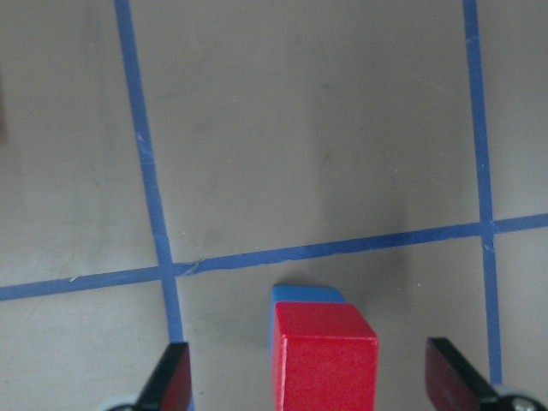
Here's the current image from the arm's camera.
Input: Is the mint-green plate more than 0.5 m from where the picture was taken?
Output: not in frame
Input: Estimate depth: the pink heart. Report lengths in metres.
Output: not in view
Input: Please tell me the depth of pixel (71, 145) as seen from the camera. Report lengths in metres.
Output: 0.27
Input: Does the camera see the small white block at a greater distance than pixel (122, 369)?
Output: can't see any small white block
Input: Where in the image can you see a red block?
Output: (324, 354)
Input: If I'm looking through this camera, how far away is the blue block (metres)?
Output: 0.27
